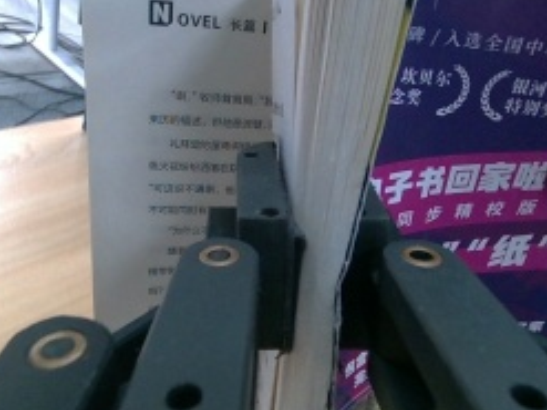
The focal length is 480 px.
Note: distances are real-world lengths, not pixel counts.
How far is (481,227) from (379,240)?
0.10 meters

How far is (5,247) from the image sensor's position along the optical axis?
1.060 feet

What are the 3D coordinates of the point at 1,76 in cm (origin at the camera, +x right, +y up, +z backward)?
(-92.9, 43.8, -159.4)

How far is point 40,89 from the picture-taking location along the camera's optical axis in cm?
160.1

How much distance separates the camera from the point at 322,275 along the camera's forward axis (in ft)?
0.27

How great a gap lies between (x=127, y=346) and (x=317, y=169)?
40 mm

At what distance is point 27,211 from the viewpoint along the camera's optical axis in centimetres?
35.4

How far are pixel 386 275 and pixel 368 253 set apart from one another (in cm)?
1.1

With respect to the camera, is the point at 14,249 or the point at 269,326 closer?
the point at 269,326

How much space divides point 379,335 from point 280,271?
0.063 ft

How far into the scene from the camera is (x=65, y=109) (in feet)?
5.08

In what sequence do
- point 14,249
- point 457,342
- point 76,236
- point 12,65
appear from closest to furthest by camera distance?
point 457,342 → point 14,249 → point 76,236 → point 12,65

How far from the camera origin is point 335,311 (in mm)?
80

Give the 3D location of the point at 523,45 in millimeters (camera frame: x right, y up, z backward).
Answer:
(75, 48, -144)

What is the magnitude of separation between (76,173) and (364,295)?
372mm

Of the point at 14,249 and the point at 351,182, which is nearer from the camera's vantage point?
the point at 351,182

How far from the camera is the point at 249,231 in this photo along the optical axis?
81 millimetres

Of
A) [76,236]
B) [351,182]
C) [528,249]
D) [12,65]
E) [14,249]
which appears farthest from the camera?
[12,65]

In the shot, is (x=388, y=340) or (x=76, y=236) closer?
(x=388, y=340)

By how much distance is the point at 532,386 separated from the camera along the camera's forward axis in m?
0.05

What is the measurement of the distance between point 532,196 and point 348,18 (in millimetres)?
125

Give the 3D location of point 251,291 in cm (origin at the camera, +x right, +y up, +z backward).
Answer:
(-0.3, -1.2, -6.8)

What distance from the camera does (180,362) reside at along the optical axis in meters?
0.06
